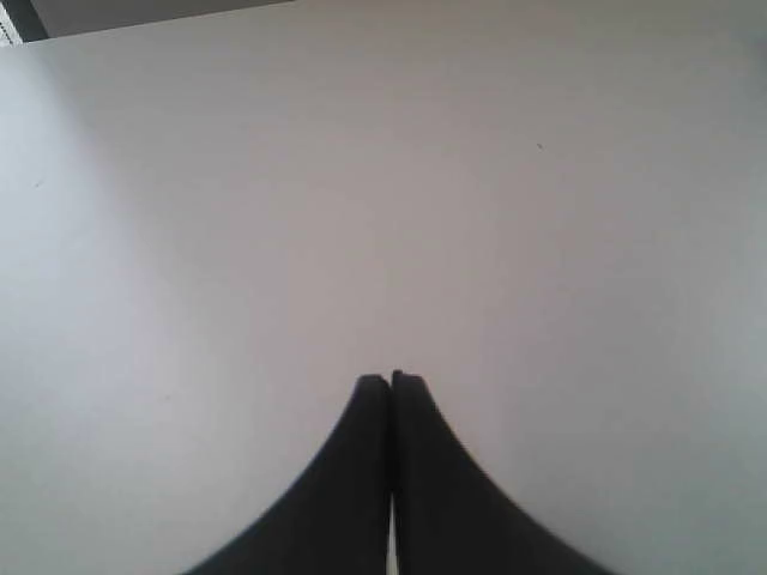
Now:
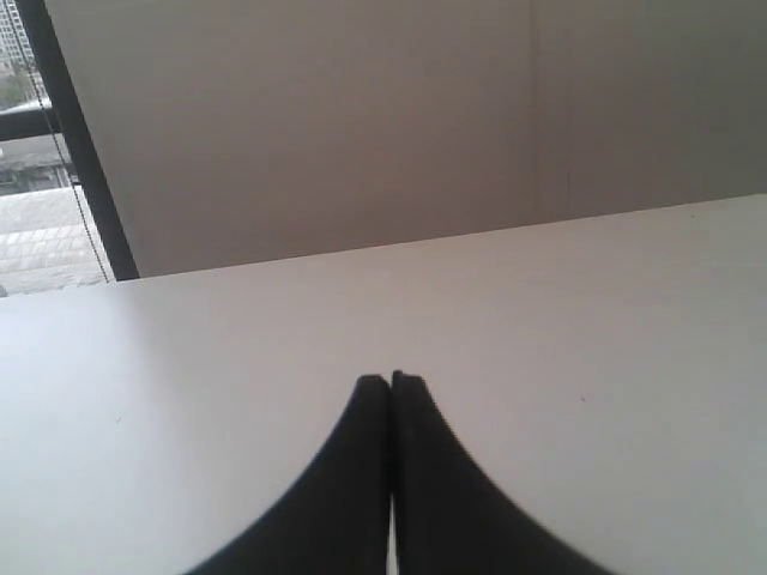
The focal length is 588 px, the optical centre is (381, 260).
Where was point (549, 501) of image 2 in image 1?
[501, 245]
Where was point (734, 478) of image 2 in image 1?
[690, 217]
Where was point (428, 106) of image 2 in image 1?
out of view
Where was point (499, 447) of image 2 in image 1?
[452, 198]
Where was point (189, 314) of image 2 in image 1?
[110, 75]
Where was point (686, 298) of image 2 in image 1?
[662, 46]
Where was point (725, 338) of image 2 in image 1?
[698, 84]
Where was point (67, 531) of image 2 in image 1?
out of view
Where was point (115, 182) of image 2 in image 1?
out of view
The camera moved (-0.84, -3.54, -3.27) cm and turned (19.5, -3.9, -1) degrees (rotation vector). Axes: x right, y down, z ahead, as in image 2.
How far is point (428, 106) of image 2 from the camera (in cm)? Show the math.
Match in image 1: out of view, so can't triangulate
Estimated depth ≈ 76.9 cm
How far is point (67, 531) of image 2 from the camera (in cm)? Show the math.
Match in image 1: out of view, so can't triangulate
Estimated depth ≈ 36.2 cm
